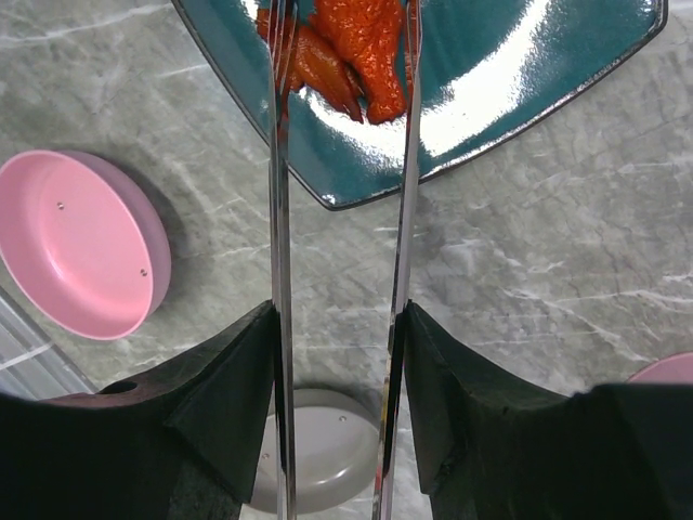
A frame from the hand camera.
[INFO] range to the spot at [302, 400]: 0.274 m
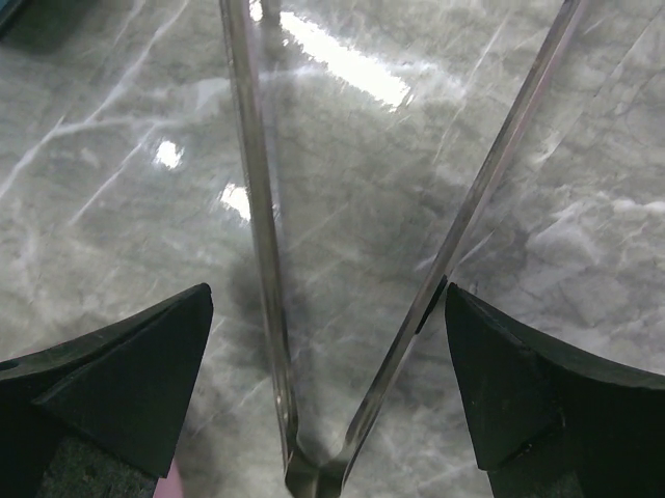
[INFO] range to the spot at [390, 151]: 0.144 m
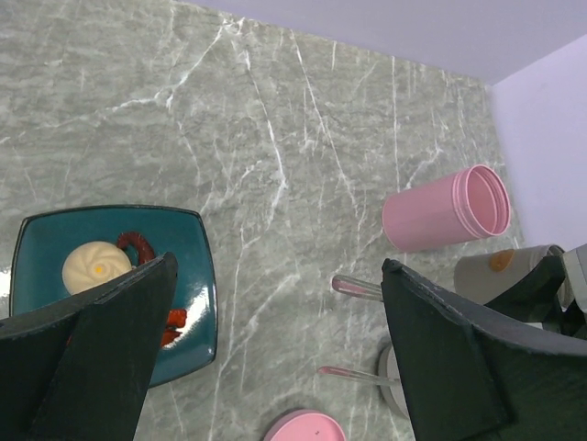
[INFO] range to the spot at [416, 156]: 0.684 m
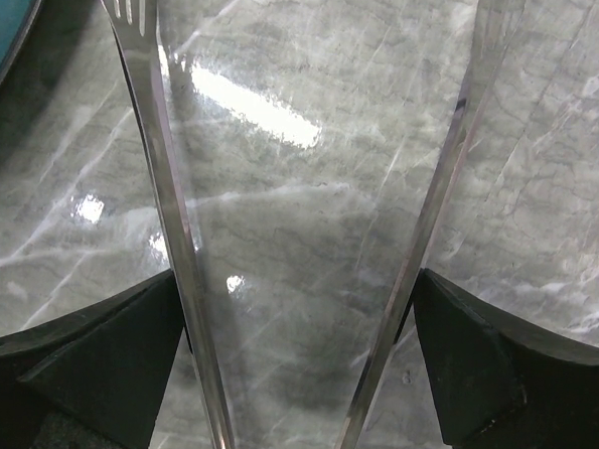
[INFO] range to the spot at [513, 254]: 0.147 m
